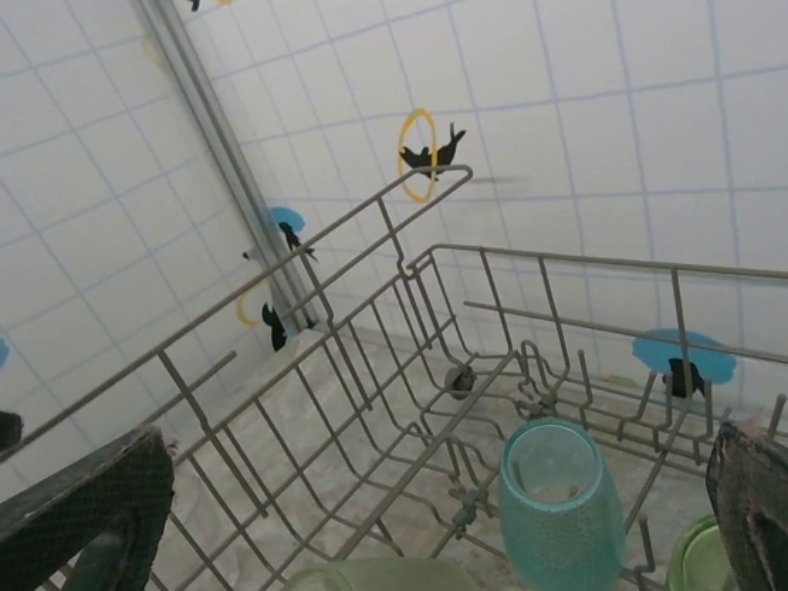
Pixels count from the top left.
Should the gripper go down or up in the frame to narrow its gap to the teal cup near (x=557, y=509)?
down
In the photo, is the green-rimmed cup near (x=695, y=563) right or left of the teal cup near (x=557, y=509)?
right
